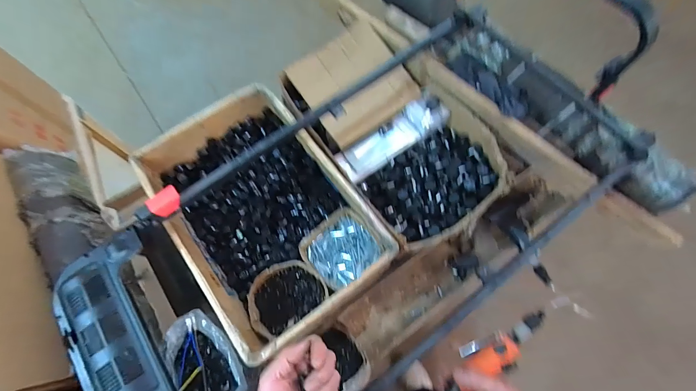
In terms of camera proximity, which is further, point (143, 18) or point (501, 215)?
point (143, 18)

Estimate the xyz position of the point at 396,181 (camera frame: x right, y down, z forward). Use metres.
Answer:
(0.119, -0.035, 0.773)

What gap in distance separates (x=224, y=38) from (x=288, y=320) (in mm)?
1903

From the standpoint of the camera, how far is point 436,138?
2.679 ft

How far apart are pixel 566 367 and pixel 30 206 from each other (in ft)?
5.175

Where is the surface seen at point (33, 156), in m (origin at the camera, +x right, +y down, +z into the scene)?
(-0.691, -0.085, 0.694)

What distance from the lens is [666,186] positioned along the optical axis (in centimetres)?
66.2

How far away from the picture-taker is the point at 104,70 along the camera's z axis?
1817 mm

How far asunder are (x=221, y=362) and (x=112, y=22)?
88.41 inches

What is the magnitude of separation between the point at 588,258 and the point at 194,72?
2.224 meters

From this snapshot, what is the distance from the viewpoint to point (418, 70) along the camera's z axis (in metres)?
0.808

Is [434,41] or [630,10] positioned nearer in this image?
[630,10]

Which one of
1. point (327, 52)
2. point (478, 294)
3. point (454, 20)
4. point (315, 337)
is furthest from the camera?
point (327, 52)

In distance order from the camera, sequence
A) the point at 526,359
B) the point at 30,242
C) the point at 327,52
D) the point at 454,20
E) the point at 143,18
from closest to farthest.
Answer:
the point at 30,242, the point at 454,20, the point at 327,52, the point at 526,359, the point at 143,18

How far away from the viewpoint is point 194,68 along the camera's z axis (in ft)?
6.240

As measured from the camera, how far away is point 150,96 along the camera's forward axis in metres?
1.766

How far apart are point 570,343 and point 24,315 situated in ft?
4.657

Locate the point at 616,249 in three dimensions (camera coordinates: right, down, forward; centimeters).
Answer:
(93.8, 19.0, 110.4)

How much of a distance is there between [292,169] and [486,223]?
53.5cm

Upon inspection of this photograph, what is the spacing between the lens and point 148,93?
5.790ft

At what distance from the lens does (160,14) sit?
6.123ft

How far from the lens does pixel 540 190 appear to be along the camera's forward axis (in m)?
0.873

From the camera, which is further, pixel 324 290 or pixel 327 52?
pixel 327 52
